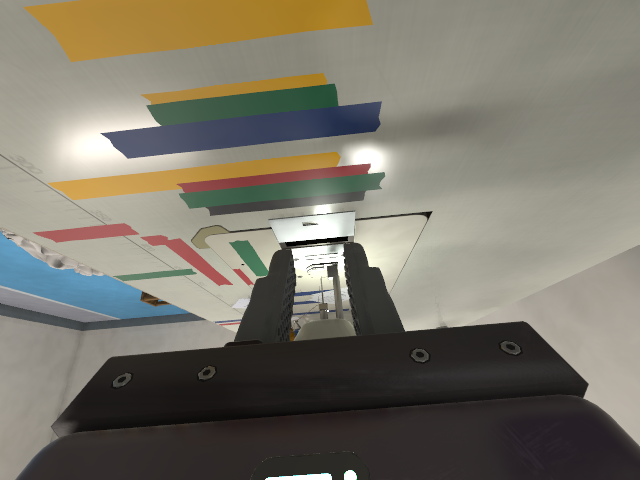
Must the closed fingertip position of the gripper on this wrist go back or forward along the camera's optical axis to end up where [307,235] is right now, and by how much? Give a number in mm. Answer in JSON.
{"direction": "forward", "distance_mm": 70}

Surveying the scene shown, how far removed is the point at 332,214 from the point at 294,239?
47 millimetres

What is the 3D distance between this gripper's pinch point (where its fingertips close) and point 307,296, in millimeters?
242

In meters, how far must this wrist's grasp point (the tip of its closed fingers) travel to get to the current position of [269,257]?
0.114

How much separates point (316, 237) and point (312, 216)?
3.4cm

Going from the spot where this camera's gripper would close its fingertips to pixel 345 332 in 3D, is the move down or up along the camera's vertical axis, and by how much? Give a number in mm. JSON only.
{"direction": "down", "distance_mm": 61}

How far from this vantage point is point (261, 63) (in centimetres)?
10.8

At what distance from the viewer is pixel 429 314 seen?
23.02 inches

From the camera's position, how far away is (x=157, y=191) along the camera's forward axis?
6.75 inches

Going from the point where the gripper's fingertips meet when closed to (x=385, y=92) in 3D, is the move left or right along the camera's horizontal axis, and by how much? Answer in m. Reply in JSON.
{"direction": "right", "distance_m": 0.028}

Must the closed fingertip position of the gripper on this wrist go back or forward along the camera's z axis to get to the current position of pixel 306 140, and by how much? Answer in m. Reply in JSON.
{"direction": "back", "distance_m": 0.020}

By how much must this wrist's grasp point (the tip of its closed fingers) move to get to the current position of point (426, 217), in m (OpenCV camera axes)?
(0.082, -0.030, 0.057)

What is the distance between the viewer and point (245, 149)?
0.146 meters

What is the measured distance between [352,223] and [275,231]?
6.0 centimetres

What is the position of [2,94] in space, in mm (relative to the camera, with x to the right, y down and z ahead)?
(-124, -57, 112)

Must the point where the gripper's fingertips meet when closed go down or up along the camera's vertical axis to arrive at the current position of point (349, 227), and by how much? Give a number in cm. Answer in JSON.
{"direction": "up", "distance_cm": 2.2}

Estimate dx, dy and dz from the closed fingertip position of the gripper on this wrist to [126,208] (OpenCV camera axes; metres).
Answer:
(-0.124, -0.033, 0.021)

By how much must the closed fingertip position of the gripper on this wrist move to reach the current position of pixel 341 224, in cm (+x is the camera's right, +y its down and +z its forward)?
(1.7, -2.4, 5.7)

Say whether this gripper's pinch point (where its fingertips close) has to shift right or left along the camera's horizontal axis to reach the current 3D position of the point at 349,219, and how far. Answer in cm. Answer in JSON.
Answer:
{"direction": "right", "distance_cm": 2.2}

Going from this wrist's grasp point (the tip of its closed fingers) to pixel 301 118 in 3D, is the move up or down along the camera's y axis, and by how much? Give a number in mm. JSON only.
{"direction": "up", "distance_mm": 68}
